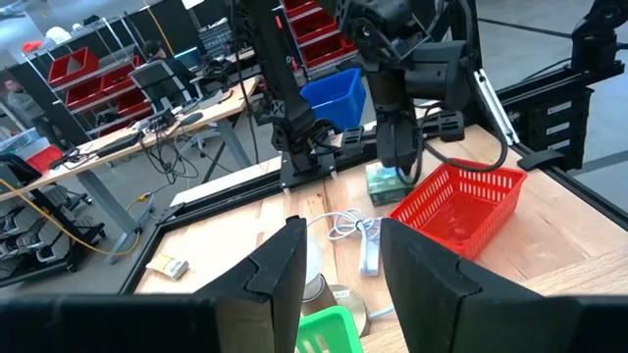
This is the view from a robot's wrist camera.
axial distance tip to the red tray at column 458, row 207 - 33.5 centimeters.
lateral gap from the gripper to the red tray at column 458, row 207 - 20.1 centimeters to the right.
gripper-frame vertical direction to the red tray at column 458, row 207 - Down.
